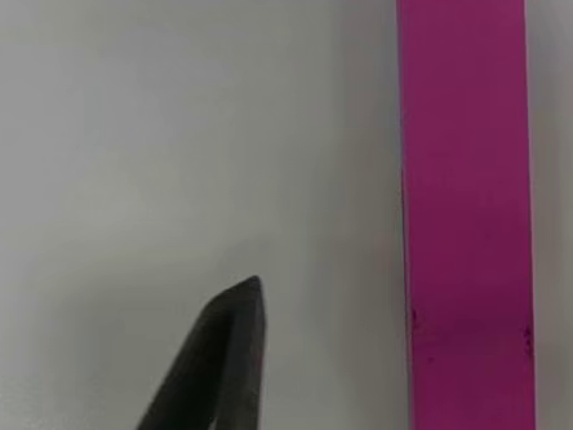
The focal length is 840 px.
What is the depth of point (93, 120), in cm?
14.0
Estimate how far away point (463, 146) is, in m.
0.13
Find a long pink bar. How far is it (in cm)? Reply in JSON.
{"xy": [461, 39], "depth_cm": 12.9}
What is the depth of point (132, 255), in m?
0.14
